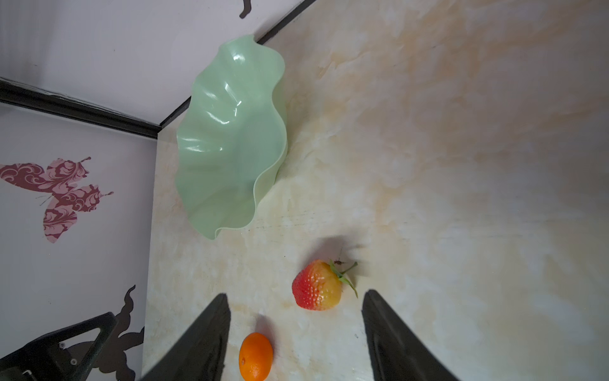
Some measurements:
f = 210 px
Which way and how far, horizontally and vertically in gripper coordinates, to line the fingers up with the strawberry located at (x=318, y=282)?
Right 2.1 cm, then down 7.0 cm

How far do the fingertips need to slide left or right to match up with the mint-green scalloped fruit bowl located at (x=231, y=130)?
Left 10.4 cm

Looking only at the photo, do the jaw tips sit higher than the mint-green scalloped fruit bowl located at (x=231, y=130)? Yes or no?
No

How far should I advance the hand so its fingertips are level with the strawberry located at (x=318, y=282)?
6.8 cm

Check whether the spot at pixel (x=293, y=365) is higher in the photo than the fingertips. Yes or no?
No

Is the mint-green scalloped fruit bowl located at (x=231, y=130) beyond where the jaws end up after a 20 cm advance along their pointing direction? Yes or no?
Yes

